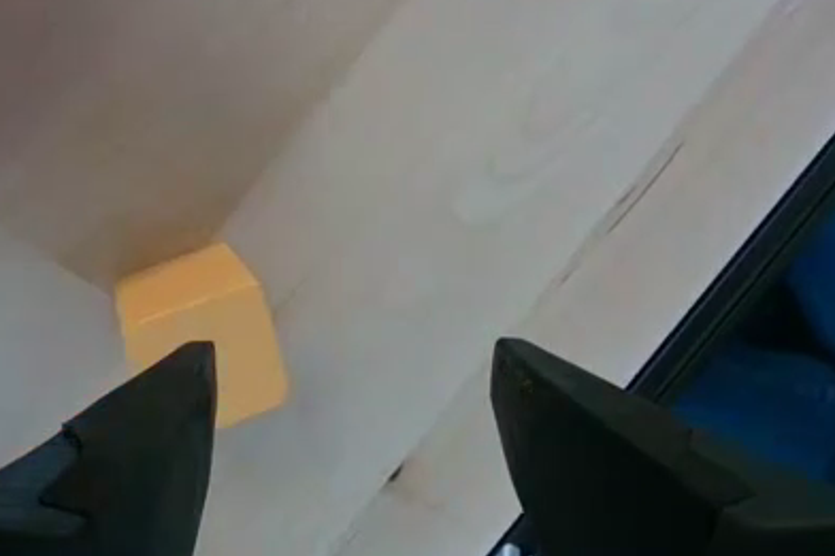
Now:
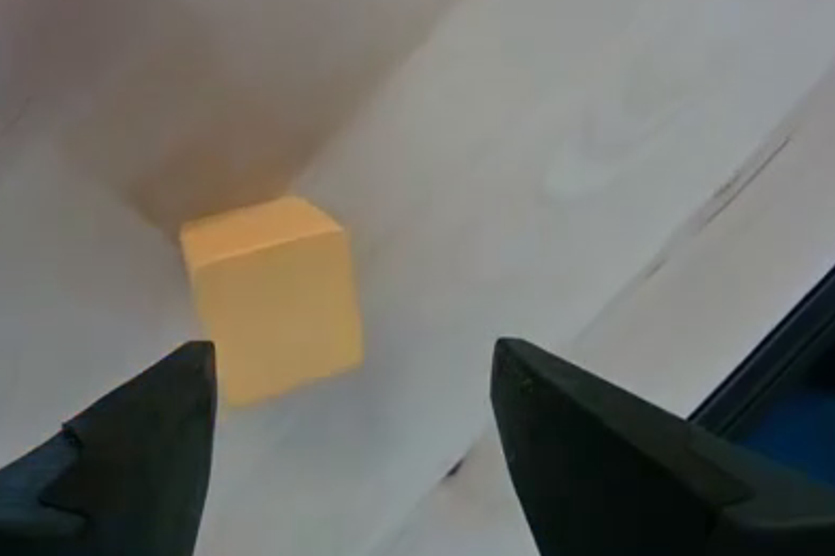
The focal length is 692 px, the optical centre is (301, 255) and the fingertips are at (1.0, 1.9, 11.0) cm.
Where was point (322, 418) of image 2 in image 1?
[265, 442]
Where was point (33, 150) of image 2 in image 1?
out of view
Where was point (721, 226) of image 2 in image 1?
[625, 230]
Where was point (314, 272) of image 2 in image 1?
[237, 322]
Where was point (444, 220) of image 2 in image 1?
[362, 254]
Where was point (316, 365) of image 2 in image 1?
[244, 407]
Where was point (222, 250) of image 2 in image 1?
[151, 307]
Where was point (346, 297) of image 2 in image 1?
[265, 345]
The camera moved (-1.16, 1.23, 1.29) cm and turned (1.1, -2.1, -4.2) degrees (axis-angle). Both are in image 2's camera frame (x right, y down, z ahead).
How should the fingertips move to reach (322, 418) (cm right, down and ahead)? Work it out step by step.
Match in image 1: (265, 442)
Lens distortion: small
Corrected for the turn = (265, 442) rotated by (-1.1, 2.1, 4.2) degrees = (276, 454)
Parallax in x = 276 - 322 = -46 px
Pixels from centre = 276 - 301 = -25 px
Depth = (focal length · move right - pixels from centre · move ahead) / parallax = (692 · (-1.16) - (-25) · 1.29) / (-46) = (-802.72 - (-32.25)) / (-46) = -770.47 / (-46) = 16.7 cm
Right of the camera = (x - centre x) · depth / focal length = (322 - 301) · 16.7 / 692 = 0.5 cm
Down from the camera = (y - centre y) · depth / focal length = (418 - 255) · 16.7 / 692 = 3.9 cm
Offset = (right, down, depth) - fingertips = (0.5, 3.9, 16.7) - (1.0, 1.9, 11.0) = (-0.5, 2.0, 5.7) cm
If I closed now, would that point be between the fingertips? no
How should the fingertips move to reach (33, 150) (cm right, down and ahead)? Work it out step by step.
Match in image 1: out of view, so can't triangulate
Depth by eye ≈ 13.8 cm
Right of the camera = (x - centre x) · depth / focal length = (33 - 301) · 13.8 / 692 = -5.3 cm
Down from the camera = (y - centre y) · depth / focal length = (150 - 255) · 13.8 / 692 = -2.1 cm
Offset = (right, down, depth) - fingertips = (-5.3, -2.1, 13.8) - (1.0, 1.9, 11.0) = (-6.3, -4.0, 2.8) cm
If I closed now, would that point be between the fingertips? no
